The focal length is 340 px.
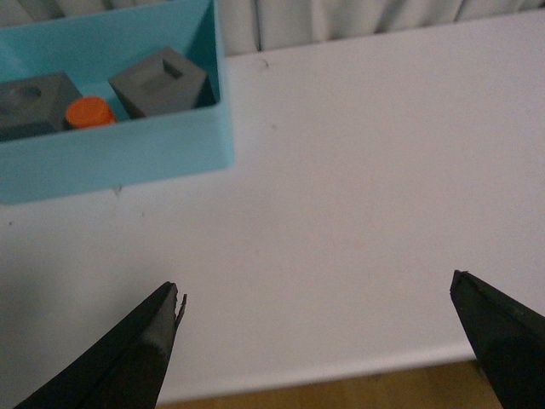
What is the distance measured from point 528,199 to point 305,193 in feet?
0.80

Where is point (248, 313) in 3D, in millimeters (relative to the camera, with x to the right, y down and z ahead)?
(-24, 101, 326)

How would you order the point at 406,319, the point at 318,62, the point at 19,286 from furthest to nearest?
the point at 318,62 > the point at 19,286 > the point at 406,319

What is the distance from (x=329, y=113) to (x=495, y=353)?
411 millimetres

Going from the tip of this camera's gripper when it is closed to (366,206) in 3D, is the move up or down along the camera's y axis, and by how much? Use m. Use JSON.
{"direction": "up", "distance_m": 0.025}

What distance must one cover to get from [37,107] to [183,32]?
22.4cm

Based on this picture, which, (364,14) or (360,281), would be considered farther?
(364,14)

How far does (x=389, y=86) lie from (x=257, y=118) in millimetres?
193

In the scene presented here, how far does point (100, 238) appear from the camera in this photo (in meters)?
0.38

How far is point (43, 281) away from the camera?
36.1cm

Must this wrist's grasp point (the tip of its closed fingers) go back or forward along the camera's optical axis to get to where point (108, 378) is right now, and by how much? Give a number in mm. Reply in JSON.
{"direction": "back", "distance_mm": 34}

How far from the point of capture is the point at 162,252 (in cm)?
36.9

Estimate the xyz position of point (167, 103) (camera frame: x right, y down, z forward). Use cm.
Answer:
(-12.1, -12.1, 38.8)

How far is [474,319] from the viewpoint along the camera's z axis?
0.09 meters

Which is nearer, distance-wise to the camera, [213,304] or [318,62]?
[213,304]

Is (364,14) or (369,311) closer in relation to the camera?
(369,311)

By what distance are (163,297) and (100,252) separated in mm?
330

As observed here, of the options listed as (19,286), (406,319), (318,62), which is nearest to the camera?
(406,319)

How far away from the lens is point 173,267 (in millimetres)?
359

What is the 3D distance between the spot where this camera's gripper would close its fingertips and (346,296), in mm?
243

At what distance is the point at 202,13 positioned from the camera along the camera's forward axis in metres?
0.47

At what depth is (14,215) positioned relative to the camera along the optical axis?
413 millimetres

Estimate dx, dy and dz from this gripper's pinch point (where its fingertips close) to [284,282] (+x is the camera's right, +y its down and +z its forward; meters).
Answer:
(0.004, 0.051, 0.239)

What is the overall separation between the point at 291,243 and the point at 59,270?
255 mm

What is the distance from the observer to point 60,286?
1.170ft

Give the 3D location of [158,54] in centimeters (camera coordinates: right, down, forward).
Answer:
(-14.4, -19.4, 42.6)

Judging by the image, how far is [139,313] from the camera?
0.271 ft
